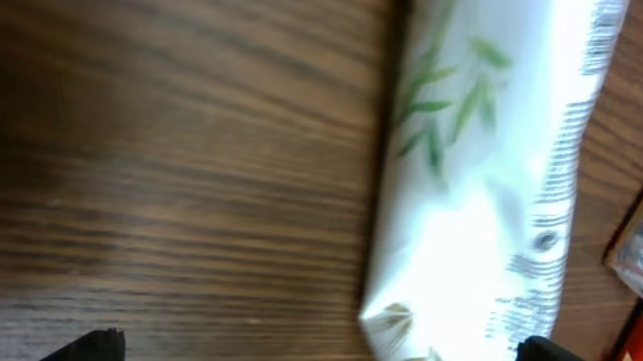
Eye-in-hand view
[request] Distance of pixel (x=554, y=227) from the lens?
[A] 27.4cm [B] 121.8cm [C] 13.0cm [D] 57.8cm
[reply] C
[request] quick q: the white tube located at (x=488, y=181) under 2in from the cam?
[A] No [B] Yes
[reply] A
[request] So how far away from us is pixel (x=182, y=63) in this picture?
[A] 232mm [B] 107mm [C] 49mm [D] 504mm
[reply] B
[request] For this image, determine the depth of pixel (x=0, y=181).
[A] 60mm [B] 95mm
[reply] B
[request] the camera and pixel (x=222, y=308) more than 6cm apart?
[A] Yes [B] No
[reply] A
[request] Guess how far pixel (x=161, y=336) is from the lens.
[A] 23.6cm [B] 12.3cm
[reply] B
